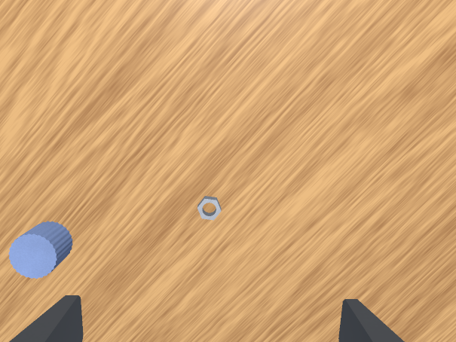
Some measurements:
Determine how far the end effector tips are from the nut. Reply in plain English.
About 11.1 centimetres straight-line.
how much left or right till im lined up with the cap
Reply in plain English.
Should be 9.9 centimetres left.
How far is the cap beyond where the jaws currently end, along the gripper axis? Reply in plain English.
The cap is 9.3 centimetres ahead.
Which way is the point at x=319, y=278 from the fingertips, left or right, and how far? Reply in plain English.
6.8 centimetres right, approximately.
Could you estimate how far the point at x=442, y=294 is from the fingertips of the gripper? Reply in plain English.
Around 20.0 centimetres to the point at x=442, y=294.
